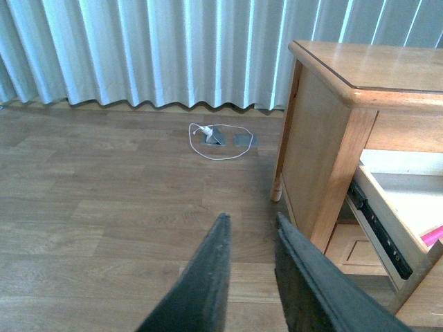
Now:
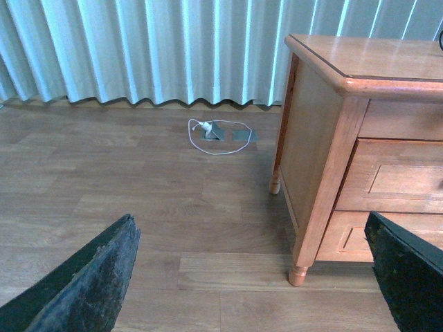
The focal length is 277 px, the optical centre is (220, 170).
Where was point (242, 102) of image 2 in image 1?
[243, 106]
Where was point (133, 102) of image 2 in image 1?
[134, 104]
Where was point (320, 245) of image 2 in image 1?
hidden
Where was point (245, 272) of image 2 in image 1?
[245, 283]
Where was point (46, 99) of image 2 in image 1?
[46, 101]
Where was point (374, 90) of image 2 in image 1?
[383, 102]
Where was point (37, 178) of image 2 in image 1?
[34, 182]
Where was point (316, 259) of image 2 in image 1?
hidden
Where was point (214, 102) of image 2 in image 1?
[215, 105]
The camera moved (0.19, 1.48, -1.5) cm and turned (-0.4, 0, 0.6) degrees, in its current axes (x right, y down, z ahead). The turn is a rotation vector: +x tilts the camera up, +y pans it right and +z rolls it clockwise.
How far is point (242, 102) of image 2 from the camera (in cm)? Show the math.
In image 1: (243, 106)
Lens distortion: small
Without the rotation = (243, 106) rotated by (0.4, 0, -0.6) degrees = (242, 104)
Parallax in y = 104 - 102 = 2 px, too small to triangulate
Depth by eye ≈ 160.4 cm
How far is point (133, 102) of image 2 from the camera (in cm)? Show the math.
In image 1: (134, 104)
Lens distortion: small
Without the rotation = (134, 104) rotated by (0.4, 0, -0.6) degrees = (133, 103)
Parallax in y = 103 - 102 = 1 px, too small to triangulate
Depth by eye ≈ 158.6 cm
